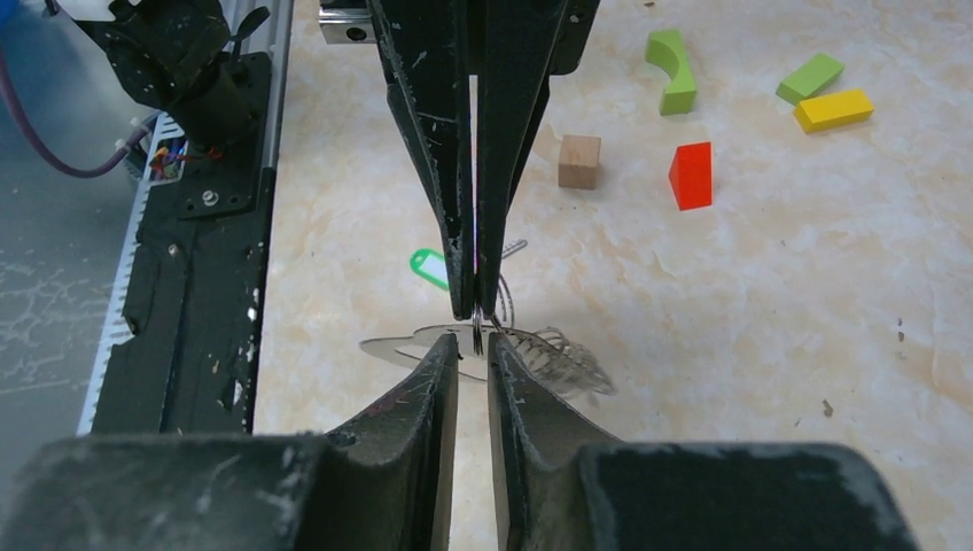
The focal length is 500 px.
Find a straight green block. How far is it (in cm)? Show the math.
Pixel: (819, 71)
Edge pixels: (783, 99), (835, 59)
Apparent size = √((835 - 783)² + (99 - 59)²) = 66 px
True size ≈ 5.5 cm
Distance from the camera = focal length × true size / apparent size = 500 × 5.5 / 66 = 41.7 cm
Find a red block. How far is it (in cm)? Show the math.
Pixel: (691, 172)
Edge pixels: (689, 145), (691, 208)
Apparent size = √((691 - 689)² + (208 - 145)²) = 63 px
True size ≈ 4.8 cm
Distance from the camera = focal length × true size / apparent size = 500 × 4.8 / 63 = 38.1 cm
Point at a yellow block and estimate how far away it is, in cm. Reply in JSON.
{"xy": [835, 109], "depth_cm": 39.2}
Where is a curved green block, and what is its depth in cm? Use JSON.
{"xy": [667, 56], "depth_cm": 43.2}
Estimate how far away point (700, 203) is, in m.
0.382
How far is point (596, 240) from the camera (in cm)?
38.1
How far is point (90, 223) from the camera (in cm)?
44.5
